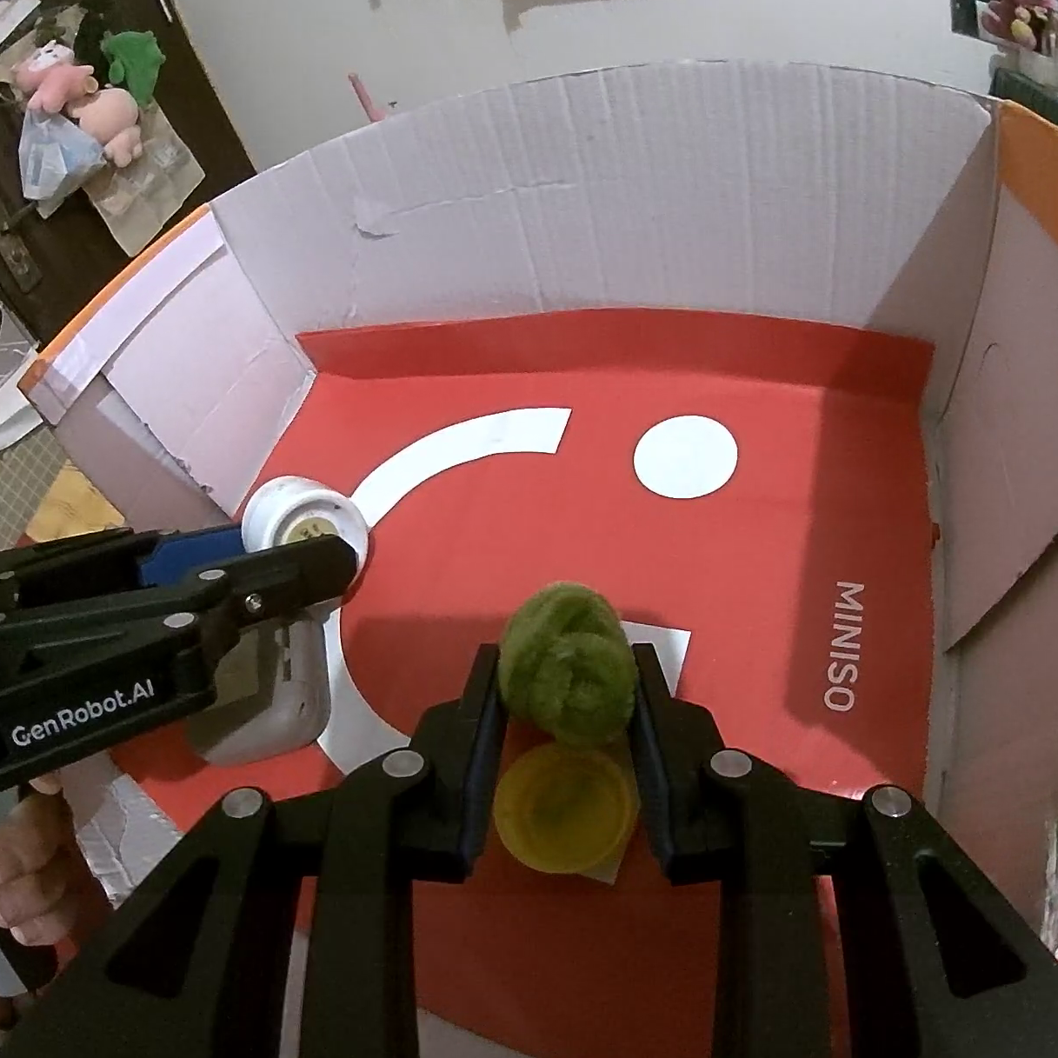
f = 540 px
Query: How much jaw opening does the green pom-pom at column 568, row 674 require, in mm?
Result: Best guess: 26 millimetres.
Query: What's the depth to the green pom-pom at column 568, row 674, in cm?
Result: The green pom-pom at column 568, row 674 sits about 9.5 centimetres away.
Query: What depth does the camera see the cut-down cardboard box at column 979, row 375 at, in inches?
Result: The cut-down cardboard box at column 979, row 375 sits about 4.4 inches away.
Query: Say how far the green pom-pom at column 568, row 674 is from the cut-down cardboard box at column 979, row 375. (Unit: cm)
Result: About 13.3 centimetres.
